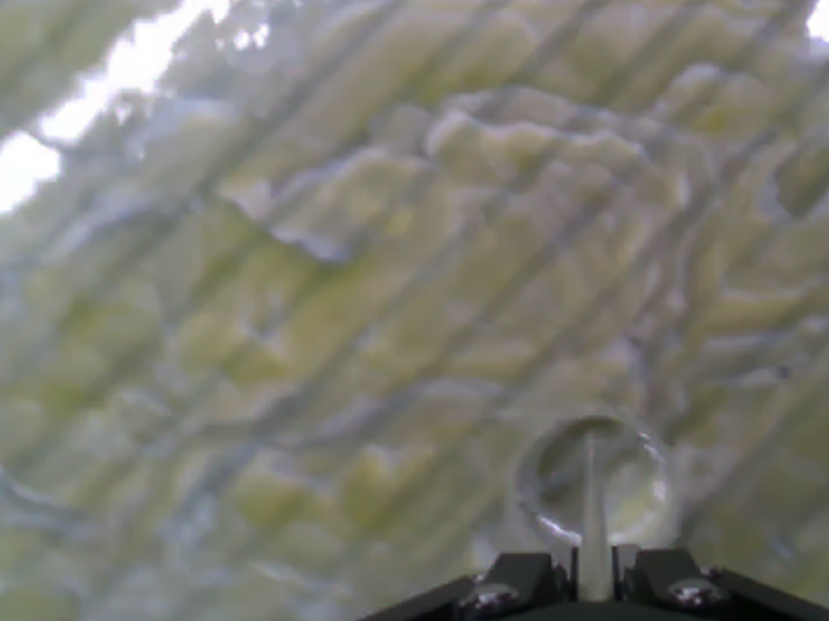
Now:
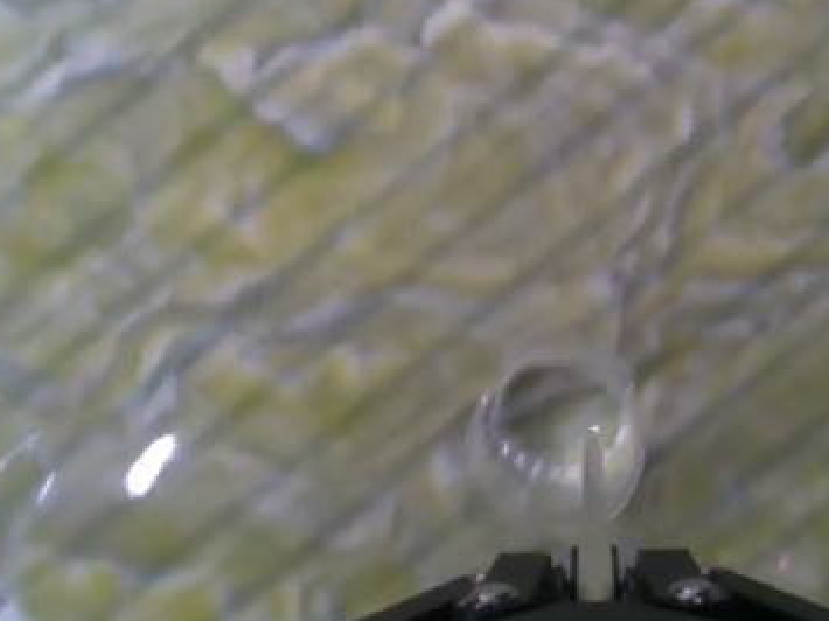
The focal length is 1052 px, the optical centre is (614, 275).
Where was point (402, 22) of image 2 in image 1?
[406, 136]
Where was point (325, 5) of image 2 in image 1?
[331, 126]
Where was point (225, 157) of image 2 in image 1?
[248, 279]
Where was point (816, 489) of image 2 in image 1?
out of view
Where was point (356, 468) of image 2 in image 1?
[401, 572]
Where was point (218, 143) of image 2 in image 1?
[241, 267]
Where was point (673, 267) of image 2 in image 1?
[690, 326]
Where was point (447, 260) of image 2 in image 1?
[469, 350]
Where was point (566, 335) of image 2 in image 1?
[594, 408]
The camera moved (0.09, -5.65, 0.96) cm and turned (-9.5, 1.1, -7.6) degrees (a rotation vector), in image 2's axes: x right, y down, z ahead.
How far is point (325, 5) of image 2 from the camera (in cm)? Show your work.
Match in image 1: (331, 126)
Lens distortion: small
With the camera's turn undone = (331, 126) rotated by (9.5, -1.1, 7.6) degrees = (332, -99)
Parallax in y = -99 - 5 = -104 px
Pixels from centre = -99 - 275 = -374 px
Depth = (focal length * move down - pixels from centre * move ahead) / parallax = (1052 * (-5.65) - (-374) * 0.96) / (-104) = (-5943.8 - (-359.04)) / (-104) = -5584.76 / (-104) = 53.7 cm
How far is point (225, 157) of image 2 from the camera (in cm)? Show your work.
Match in image 1: (248, 279)
Lens distortion: small
With the camera's turn undone = (248, 279) rotated by (9.5, -1.1, 7.6) degrees = (233, 52)
Parallax in y = 52 - 157 = -105 px
Pixels from centre = 52 - 275 = -223 px
Depth = (focal length * move down - pixels from centre * move ahead) / parallax = (1052 * (-5.65) - (-223) * 0.96) / (-105) = (-5943.8 - (-214.08)) / (-105) = -5729.72 / (-105) = 54.6 cm
